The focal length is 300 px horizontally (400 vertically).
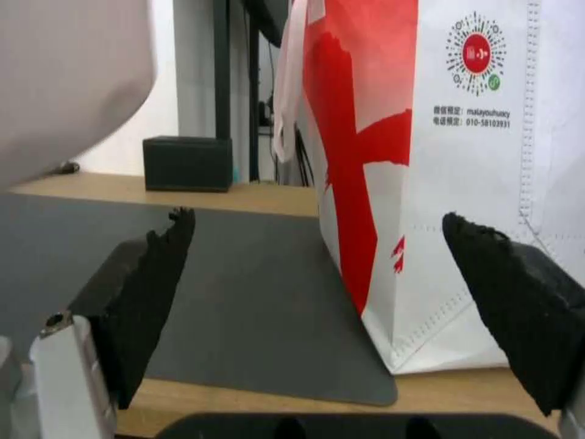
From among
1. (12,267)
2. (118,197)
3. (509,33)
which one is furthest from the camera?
(118,197)

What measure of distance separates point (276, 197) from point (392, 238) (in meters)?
0.51

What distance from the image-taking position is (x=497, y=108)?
21.5 centimetres

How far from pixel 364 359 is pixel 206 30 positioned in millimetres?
970

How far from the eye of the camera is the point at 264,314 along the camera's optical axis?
0.31m

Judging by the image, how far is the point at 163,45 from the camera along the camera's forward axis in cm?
81.2

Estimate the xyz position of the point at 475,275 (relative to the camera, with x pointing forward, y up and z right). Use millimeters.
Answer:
(105, -15, 64)

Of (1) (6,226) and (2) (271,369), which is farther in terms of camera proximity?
(1) (6,226)

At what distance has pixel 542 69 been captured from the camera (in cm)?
21.2

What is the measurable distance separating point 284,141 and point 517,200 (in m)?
0.21

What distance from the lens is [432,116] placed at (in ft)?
0.71

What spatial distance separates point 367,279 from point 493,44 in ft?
0.52

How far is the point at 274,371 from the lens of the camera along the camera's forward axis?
0.24 m

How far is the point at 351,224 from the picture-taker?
0.25 m

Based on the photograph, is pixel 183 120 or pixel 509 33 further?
pixel 183 120

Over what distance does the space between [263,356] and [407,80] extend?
20.1 centimetres

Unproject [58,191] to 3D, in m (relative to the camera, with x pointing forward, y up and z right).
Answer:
(0.699, 0.046, -0.564)

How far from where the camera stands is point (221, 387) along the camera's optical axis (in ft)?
0.75

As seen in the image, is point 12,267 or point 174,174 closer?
point 12,267

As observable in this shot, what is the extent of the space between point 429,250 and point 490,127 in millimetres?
80

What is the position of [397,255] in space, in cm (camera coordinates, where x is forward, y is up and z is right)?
(23.0, -2.2, 8.0)

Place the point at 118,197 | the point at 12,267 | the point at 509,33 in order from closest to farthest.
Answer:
the point at 509,33 → the point at 12,267 → the point at 118,197

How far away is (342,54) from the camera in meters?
0.23
